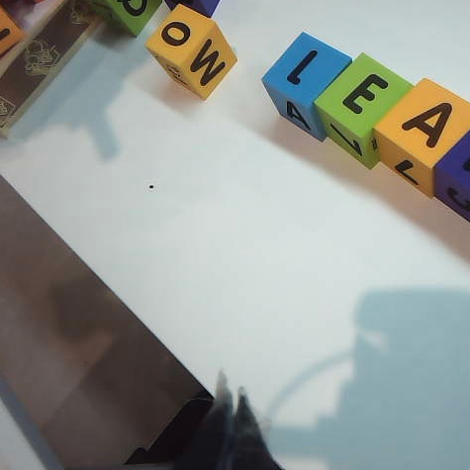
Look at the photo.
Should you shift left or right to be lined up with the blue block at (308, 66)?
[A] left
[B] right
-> [B] right
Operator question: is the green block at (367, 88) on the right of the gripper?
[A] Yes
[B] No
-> [A] Yes
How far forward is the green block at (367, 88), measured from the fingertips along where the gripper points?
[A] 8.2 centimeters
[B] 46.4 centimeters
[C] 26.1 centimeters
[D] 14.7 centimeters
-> [C] 26.1 centimeters
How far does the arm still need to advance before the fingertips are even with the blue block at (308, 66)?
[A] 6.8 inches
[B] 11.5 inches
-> [B] 11.5 inches
